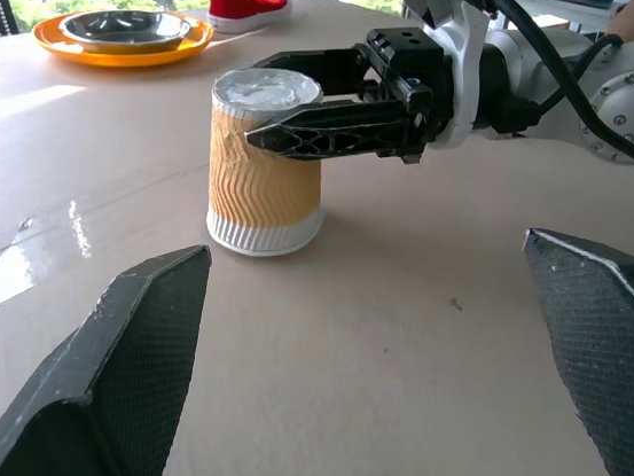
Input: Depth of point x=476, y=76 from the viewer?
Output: 22 cm.
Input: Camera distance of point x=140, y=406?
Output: 7 cm.
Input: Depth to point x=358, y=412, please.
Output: 20 cm.
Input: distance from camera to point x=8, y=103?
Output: 41 cm.
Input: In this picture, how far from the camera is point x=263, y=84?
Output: 24 cm.
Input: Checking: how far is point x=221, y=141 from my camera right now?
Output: 24 cm.
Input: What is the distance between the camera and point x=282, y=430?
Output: 19 cm.
